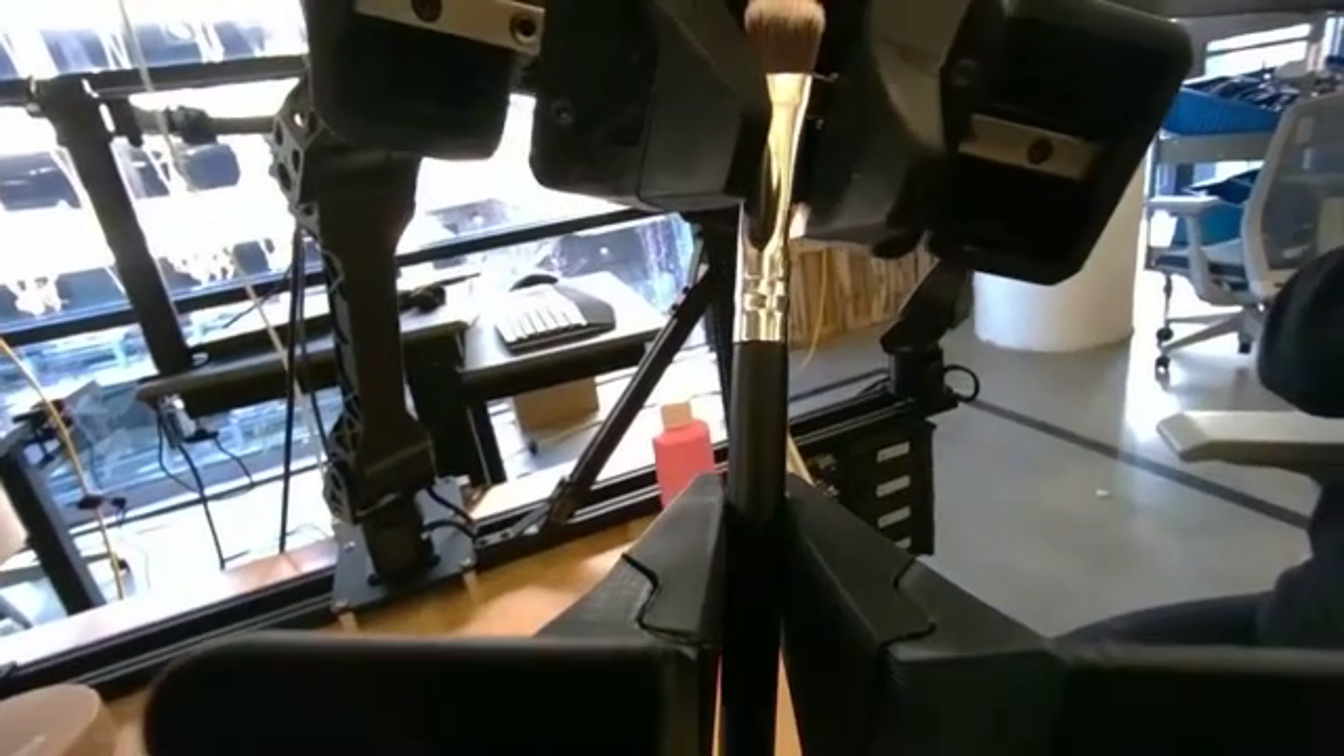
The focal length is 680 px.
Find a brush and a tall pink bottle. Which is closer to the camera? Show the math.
Brush: at (763, 345), depth ≈ 9.0 cm
Tall pink bottle: at (683, 448), depth ≈ 54.1 cm
Depths: 9.0 < 54.1
Closer to the camera: brush
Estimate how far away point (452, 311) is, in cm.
110.5
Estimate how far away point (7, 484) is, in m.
1.60
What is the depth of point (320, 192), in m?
0.42
